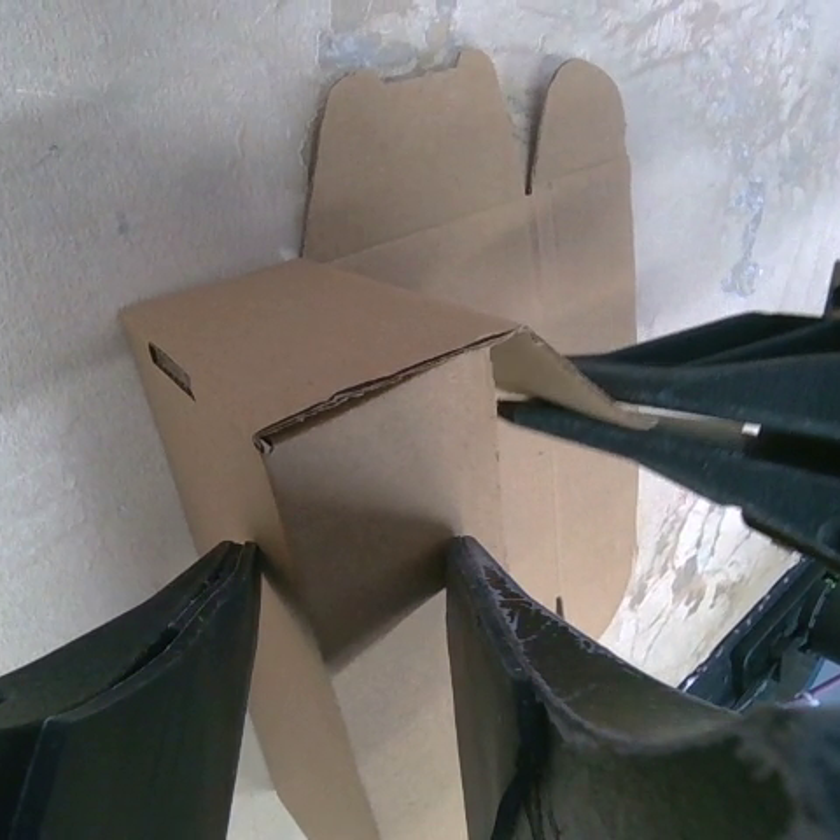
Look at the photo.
Operator: Along the approach direction, how far must the gripper still advance to reach the box at (324, 377)?
Robot: approximately 0.014 metres
Operator: What is the lateral distance, with direction, from the gripper tips to the box at (324, 377)?
Robot: 0.004 metres to the left
